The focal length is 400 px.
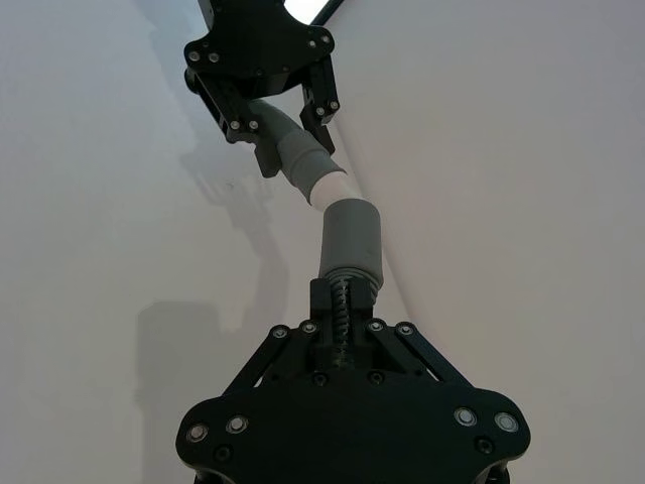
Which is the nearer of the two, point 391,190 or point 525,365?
point 525,365

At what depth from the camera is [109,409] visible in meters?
0.22

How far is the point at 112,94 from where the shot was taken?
0.34 m

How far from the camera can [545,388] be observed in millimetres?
366

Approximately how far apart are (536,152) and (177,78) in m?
0.38

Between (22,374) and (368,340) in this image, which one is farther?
(22,374)

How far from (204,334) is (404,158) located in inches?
14.82

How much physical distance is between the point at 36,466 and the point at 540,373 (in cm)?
39.0

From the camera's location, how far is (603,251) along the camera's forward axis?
1.157 feet

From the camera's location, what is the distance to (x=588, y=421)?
0.34m

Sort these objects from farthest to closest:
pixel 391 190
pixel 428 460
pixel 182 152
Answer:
1. pixel 391 190
2. pixel 182 152
3. pixel 428 460

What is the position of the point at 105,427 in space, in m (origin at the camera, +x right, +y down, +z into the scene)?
(-0.118, 0.100, 0.211)

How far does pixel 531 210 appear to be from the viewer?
1.335 ft

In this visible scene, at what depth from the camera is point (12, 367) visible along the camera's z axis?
0.20 m

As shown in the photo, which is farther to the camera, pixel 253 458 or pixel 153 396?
pixel 153 396

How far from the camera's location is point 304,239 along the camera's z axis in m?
0.38

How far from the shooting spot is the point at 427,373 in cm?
12.5

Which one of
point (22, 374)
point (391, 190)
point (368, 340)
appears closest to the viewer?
point (368, 340)

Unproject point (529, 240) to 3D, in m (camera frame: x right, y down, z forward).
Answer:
(0.210, -0.001, 0.404)

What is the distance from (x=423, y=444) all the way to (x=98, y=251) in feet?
0.80

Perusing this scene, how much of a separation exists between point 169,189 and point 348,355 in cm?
23.9

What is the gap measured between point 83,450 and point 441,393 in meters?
0.19

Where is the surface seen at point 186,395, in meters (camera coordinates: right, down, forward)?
(-0.085, 0.095, 0.242)
